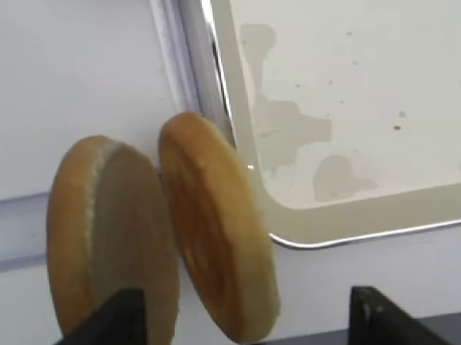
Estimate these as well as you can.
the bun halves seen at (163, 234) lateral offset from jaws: 3.5 cm left
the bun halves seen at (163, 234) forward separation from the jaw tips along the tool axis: 9.2 cm
